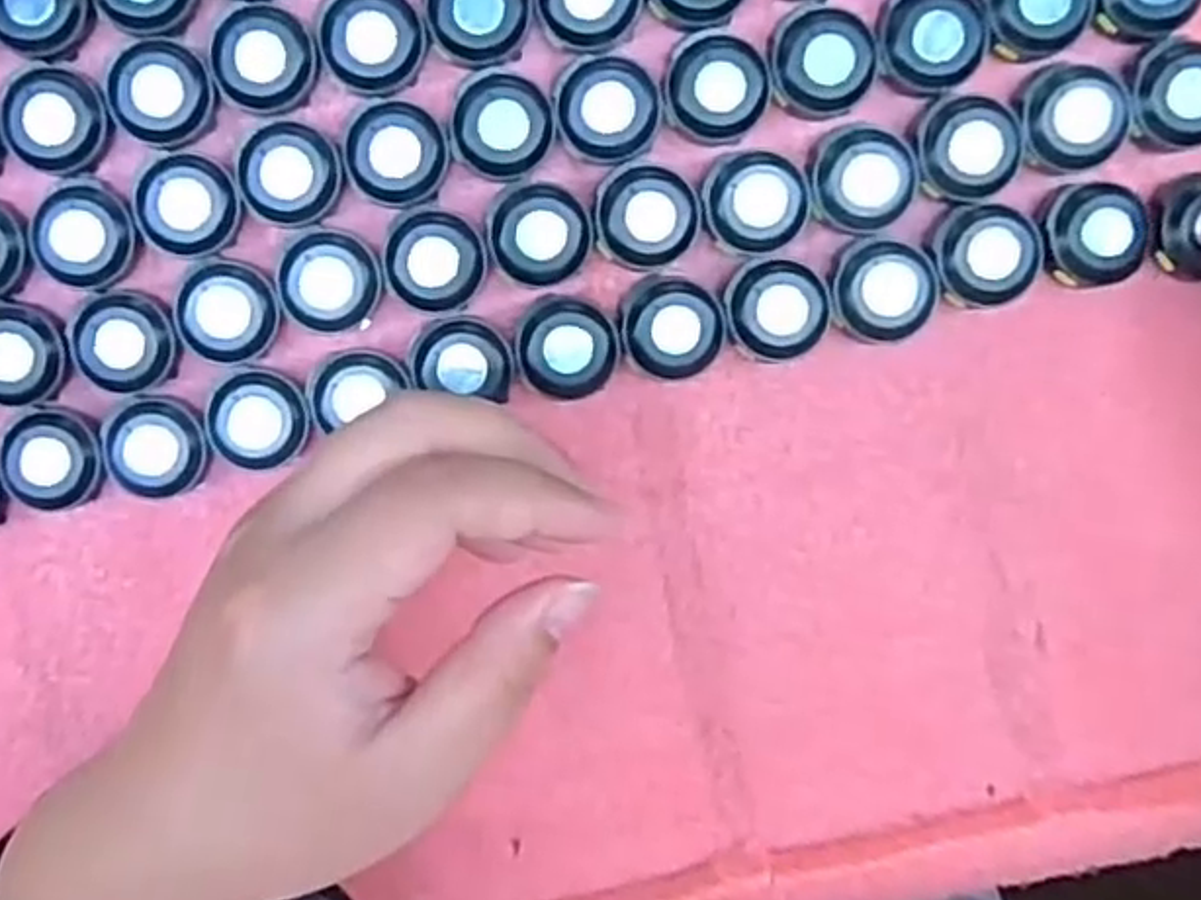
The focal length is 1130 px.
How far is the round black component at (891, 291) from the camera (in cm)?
32.5
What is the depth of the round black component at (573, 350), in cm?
32.8
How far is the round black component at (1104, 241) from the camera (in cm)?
32.2
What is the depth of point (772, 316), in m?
0.318
